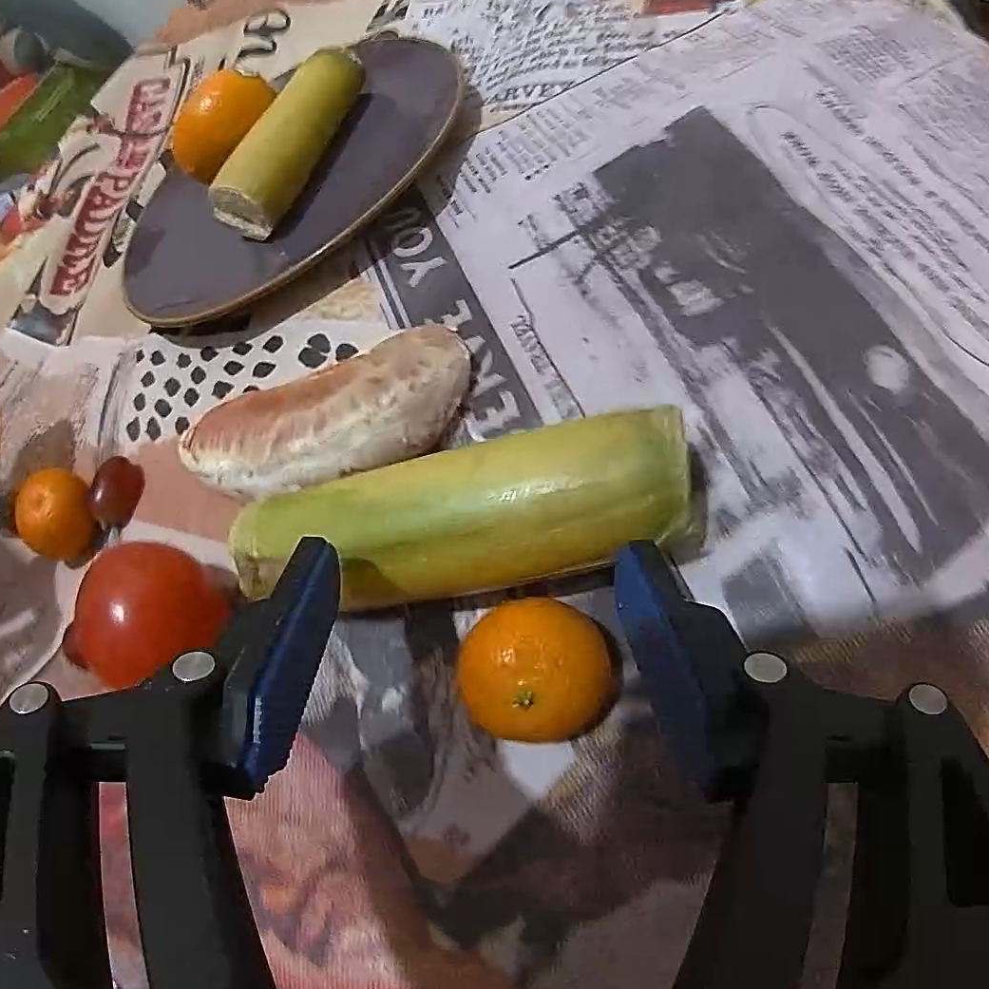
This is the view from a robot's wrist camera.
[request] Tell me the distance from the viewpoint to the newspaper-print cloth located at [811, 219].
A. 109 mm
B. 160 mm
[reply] B. 160 mm
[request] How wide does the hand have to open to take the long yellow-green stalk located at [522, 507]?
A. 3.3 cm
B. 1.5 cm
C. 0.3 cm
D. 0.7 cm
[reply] A. 3.3 cm
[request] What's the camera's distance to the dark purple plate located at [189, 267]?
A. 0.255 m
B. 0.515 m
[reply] A. 0.255 m
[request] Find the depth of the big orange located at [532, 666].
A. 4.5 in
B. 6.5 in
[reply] A. 4.5 in
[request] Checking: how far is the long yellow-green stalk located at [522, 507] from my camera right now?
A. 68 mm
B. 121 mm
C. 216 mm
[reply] B. 121 mm
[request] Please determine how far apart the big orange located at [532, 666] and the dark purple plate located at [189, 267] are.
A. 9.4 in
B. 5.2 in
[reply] A. 9.4 in
